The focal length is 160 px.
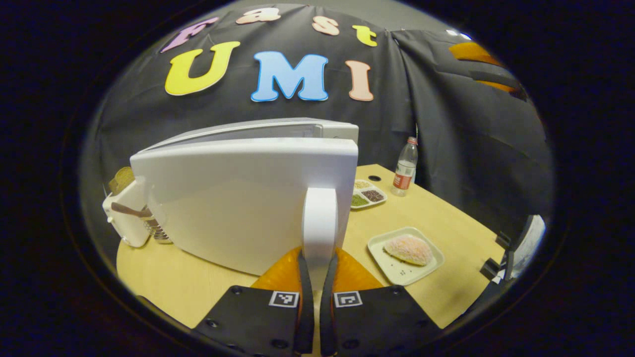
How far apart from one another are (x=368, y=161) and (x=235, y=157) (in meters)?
0.870

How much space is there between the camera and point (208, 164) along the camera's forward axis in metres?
0.117

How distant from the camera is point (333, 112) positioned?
69.3 cm

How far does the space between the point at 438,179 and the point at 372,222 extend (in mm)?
641

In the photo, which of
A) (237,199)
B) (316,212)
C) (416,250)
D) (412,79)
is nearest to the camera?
(316,212)

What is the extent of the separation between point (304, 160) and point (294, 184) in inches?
0.94

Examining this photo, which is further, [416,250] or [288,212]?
[416,250]

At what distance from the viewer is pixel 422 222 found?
0.388m

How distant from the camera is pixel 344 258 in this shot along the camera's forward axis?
0.367 ft

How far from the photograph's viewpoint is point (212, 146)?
0.113 metres

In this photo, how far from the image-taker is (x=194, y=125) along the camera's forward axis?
440mm

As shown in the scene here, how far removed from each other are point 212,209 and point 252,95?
1.928 ft

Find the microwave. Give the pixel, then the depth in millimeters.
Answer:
(248,198), 133 millimeters

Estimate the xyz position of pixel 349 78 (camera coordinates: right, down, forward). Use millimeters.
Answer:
(170, -611, 651)

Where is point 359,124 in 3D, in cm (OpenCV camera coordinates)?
(22.3, -34.5, 77.5)

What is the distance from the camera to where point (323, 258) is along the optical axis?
0.110m

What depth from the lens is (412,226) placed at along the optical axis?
379 millimetres

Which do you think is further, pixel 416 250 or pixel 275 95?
pixel 275 95

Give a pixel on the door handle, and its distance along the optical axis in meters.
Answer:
[320, 223], 0.103 meters
